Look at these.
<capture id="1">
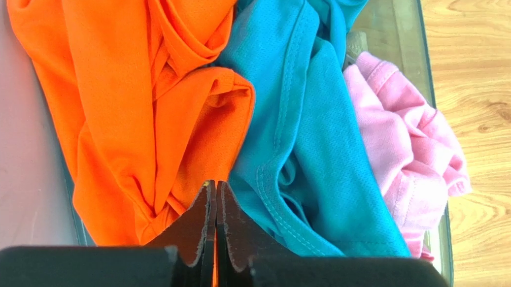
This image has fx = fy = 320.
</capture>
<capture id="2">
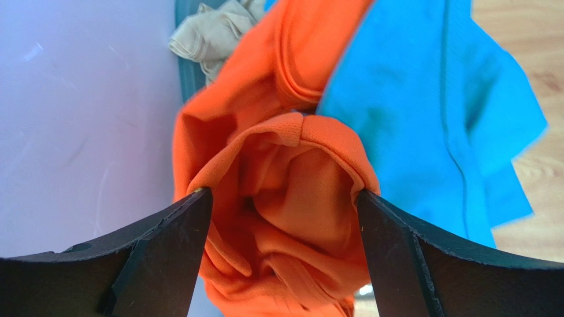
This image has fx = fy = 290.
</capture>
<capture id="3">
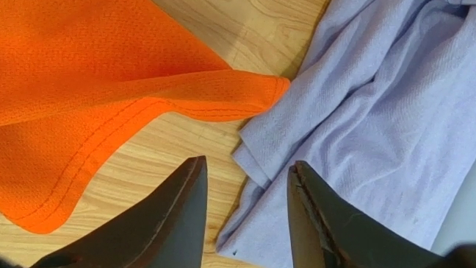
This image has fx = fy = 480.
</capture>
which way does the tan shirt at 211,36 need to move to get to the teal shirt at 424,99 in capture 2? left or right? Right.
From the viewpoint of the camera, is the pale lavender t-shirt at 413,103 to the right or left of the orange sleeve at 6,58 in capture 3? Right.
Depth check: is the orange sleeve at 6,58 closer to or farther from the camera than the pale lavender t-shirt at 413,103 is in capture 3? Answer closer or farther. Closer.
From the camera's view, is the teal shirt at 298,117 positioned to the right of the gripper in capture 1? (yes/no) Yes.
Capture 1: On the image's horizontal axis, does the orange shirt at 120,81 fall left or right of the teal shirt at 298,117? Left.
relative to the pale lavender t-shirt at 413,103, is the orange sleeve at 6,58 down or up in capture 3 Up.
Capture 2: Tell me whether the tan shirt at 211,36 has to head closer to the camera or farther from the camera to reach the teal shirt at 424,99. Closer.
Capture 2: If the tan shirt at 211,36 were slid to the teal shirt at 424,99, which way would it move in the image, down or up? Down.
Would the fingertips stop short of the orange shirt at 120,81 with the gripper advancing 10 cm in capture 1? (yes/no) No.
